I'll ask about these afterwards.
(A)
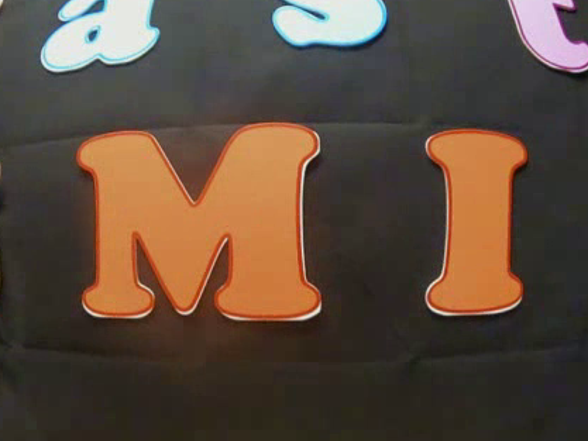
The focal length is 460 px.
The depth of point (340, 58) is 55 cm.
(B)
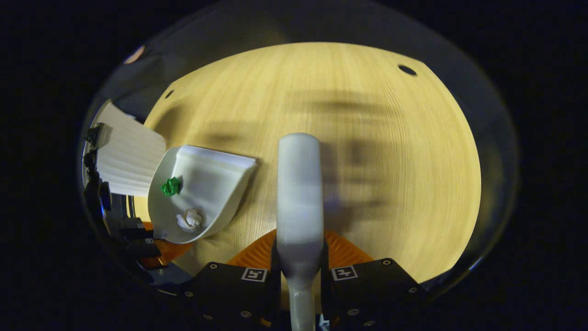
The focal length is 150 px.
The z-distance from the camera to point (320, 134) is 20 cm.
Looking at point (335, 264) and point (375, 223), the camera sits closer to point (335, 264).
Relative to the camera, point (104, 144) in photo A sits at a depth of 55 cm.
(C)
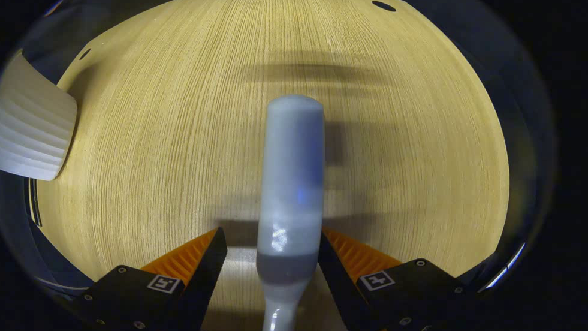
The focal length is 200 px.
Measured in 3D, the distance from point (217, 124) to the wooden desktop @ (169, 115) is 7 cm.
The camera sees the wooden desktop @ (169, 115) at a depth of 17 cm.
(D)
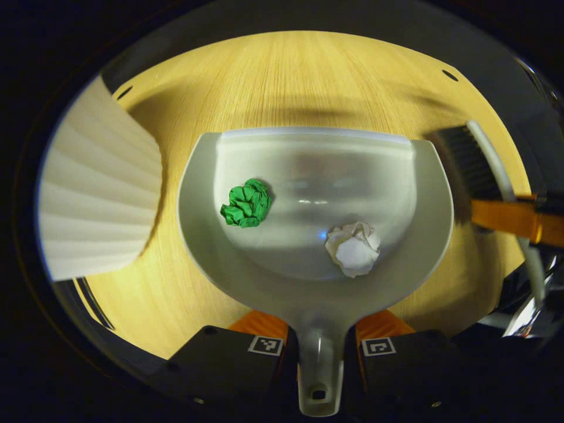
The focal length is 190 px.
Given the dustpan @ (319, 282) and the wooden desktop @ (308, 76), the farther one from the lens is the wooden desktop.
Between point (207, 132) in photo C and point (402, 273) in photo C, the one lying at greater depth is point (207, 132) in photo C.
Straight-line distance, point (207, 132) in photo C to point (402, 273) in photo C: 20 cm.
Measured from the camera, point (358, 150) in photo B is 19 cm away.
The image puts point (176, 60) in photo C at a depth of 18 cm.
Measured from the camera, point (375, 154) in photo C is 17 cm away.
